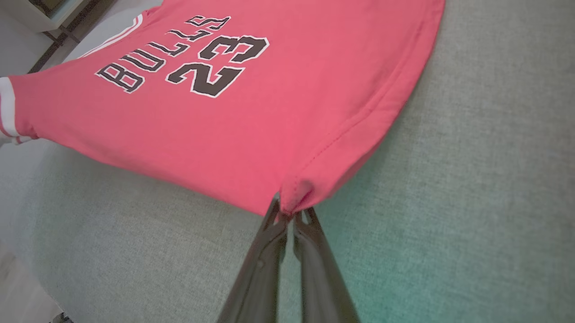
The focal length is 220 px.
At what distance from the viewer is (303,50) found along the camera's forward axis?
0.628ft

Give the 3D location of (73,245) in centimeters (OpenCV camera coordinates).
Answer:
(-21.2, 6.5, 21.0)

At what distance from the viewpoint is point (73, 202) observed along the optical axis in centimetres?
22.8

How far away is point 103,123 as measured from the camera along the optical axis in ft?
0.605

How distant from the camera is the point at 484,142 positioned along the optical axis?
12.9cm

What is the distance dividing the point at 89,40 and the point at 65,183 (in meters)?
0.360

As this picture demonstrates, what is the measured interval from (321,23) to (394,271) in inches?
8.42

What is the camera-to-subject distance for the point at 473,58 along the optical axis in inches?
5.95

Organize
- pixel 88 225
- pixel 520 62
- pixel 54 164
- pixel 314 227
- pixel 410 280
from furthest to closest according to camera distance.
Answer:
pixel 54 164, pixel 88 225, pixel 520 62, pixel 410 280, pixel 314 227

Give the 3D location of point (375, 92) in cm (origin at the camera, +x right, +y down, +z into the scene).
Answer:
(6.0, -6.0, 15.0)

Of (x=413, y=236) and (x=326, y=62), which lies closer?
(x=413, y=236)

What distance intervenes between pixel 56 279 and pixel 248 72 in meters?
0.276

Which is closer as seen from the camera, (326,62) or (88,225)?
(326,62)

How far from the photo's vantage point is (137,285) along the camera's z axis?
0.563 ft

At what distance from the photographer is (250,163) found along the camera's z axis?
147mm

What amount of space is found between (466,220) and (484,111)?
0.239 ft

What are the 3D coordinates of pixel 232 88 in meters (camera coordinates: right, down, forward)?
(-0.048, -0.079, 0.190)

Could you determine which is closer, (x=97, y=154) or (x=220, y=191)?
(x=220, y=191)

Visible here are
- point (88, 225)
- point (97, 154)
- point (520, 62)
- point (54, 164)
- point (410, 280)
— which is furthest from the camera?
point (54, 164)

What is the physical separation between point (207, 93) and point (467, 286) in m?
0.224

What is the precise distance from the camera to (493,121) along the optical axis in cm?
13.1

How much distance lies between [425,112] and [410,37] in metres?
0.067

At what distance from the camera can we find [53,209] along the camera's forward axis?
240mm
